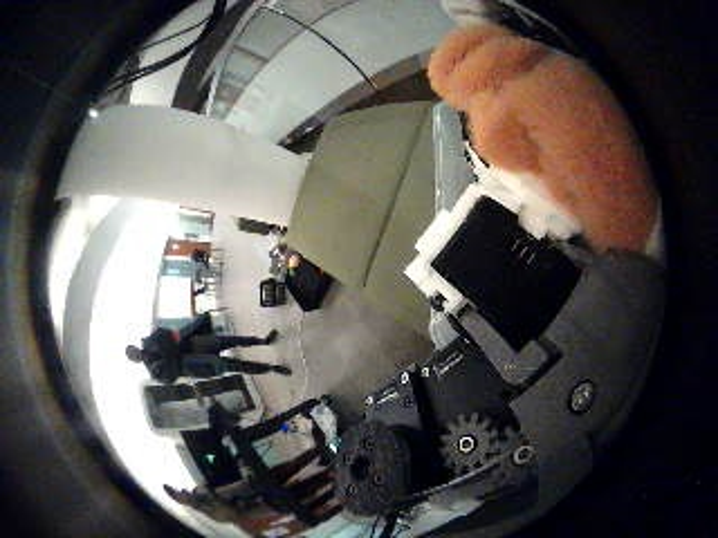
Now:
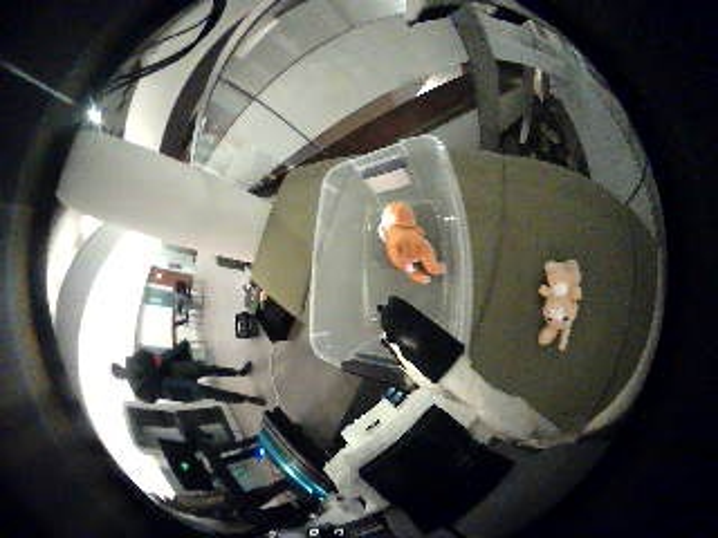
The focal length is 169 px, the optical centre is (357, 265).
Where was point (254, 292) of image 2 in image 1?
[283, 258]
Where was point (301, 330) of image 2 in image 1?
[339, 294]
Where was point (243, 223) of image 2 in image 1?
[274, 179]
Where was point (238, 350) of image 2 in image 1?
[263, 319]
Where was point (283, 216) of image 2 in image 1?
[331, 167]
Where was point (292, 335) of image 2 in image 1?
[327, 301]
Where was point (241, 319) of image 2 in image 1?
[266, 286]
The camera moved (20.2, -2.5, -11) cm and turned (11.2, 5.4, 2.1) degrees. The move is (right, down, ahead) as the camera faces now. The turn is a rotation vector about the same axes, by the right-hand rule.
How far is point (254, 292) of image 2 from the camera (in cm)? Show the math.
Same point in image 1: (283, 258)
Lens distortion: too large to triangulate
Estimated depth ~ 146.7 cm
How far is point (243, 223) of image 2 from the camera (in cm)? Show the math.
Same point in image 1: (274, 179)
Lens distortion: too large to triangulate
Estimated depth ~ 104.9 cm
